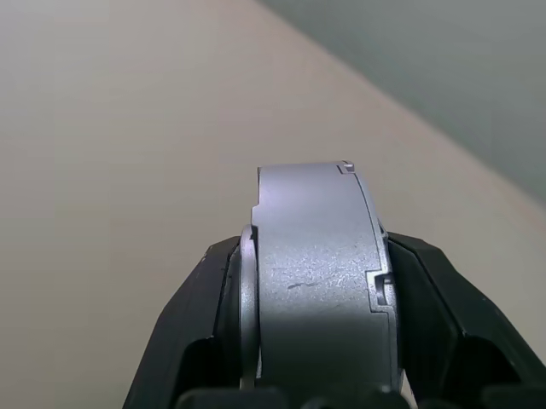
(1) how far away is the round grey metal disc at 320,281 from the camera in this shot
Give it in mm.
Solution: It's roughly 77 millimeters from the lens.
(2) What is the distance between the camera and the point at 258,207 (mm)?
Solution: About 95 millimeters.
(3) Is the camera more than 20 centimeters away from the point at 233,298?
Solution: no
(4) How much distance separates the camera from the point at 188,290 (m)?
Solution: Its depth is about 0.072 meters.
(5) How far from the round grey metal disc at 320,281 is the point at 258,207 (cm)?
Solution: Estimated: 2.9 centimeters.
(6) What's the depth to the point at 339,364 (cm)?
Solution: Approximately 7.1 centimeters.
